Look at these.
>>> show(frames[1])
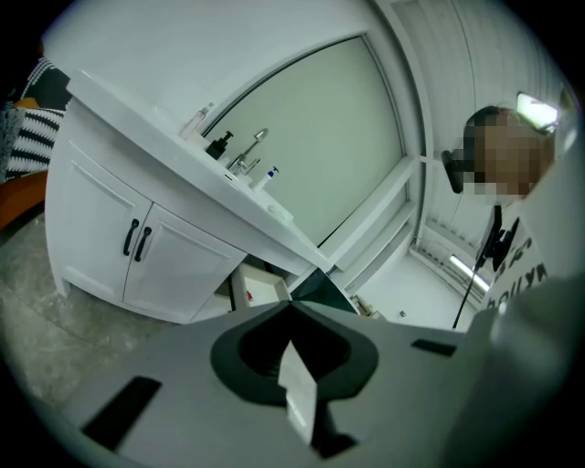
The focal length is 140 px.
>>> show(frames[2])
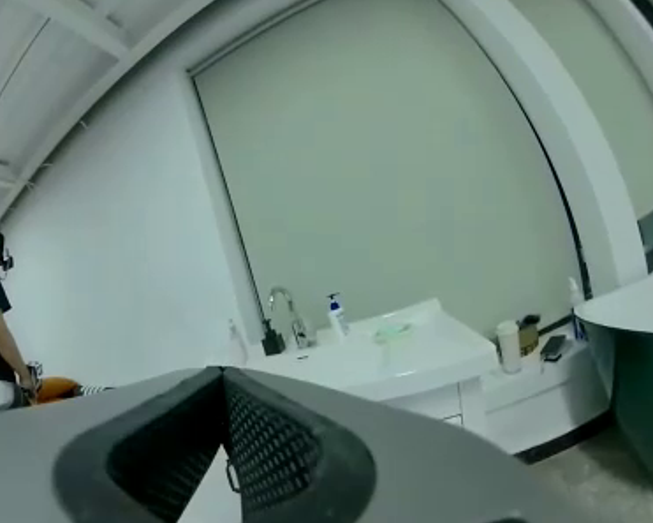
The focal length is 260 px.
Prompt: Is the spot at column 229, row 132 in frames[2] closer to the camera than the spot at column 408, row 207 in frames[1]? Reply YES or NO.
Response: YES

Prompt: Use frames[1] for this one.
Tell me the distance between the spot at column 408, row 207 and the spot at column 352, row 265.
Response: 1.48 metres

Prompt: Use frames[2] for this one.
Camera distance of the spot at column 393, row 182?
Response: 1.19 metres

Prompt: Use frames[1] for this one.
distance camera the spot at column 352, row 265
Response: 2.20 metres

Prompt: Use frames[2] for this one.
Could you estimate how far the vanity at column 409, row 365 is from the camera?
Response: 0.60 metres

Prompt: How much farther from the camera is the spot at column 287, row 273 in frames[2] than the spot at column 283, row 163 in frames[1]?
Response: 0.35 metres

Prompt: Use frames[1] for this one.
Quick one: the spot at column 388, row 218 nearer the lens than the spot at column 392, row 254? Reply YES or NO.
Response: YES

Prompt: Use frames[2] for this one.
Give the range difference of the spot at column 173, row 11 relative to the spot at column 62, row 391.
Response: -0.18 metres

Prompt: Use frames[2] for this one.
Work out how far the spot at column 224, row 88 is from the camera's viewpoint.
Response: 1.31 metres

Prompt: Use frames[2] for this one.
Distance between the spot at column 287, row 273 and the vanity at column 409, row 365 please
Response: 0.78 metres

